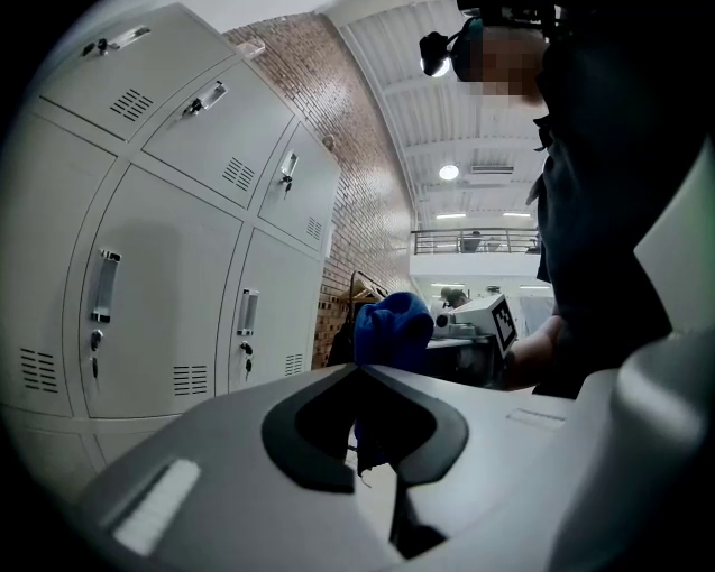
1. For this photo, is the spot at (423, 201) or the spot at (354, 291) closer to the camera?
The spot at (354, 291).
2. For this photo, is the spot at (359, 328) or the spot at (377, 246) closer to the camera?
The spot at (359, 328).
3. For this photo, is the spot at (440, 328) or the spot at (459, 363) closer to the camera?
The spot at (459, 363).
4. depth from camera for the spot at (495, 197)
431 cm.
